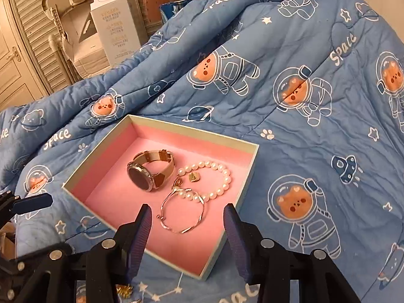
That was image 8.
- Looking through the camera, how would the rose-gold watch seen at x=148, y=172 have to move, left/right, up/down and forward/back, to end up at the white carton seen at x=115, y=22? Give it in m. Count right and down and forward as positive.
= (-0.164, -0.417, 0.190)
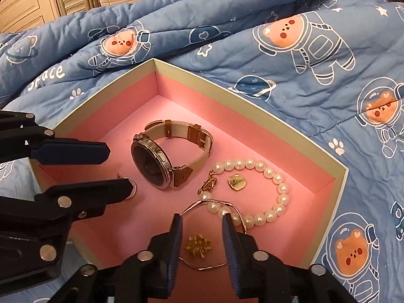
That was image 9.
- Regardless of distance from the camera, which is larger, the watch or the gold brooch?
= watch
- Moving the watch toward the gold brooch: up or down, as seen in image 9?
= down
